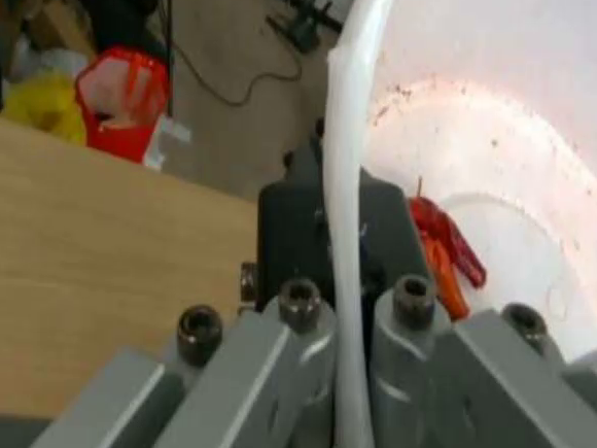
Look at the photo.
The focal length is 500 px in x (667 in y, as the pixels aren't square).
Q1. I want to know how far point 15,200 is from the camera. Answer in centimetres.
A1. 52

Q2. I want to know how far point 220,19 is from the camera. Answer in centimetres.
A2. 262

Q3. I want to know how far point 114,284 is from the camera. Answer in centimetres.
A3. 54

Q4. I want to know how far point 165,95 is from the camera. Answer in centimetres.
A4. 153

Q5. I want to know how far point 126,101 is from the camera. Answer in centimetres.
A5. 152

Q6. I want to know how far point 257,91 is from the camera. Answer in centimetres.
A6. 251

